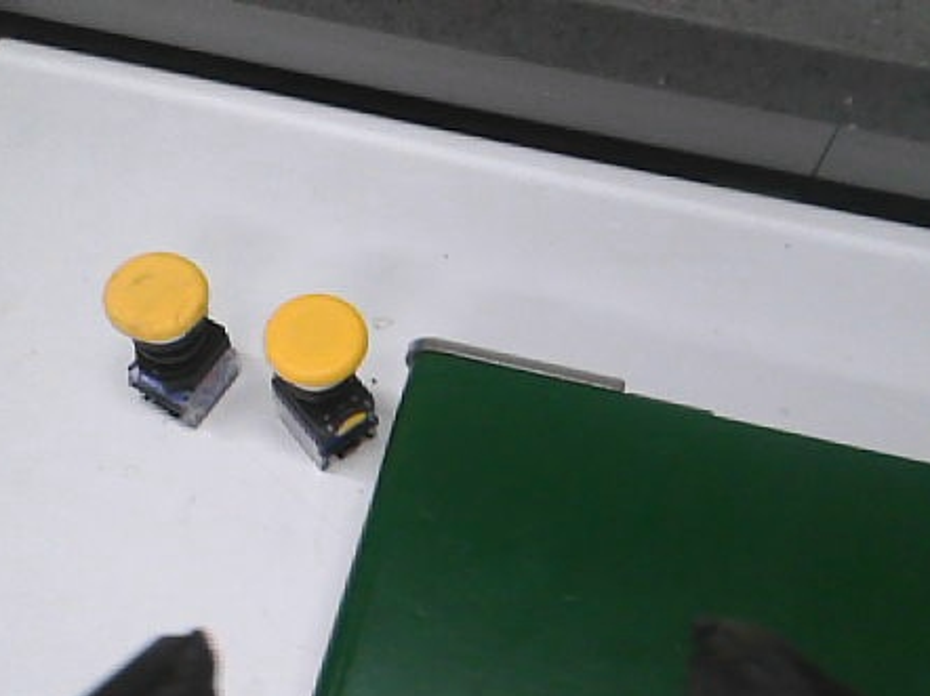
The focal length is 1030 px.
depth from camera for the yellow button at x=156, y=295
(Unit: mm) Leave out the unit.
379
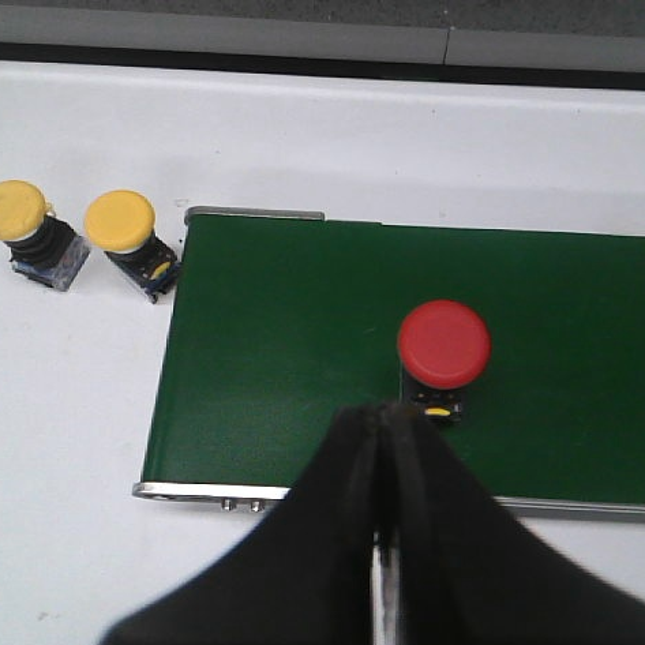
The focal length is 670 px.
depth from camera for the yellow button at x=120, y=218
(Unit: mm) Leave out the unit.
370
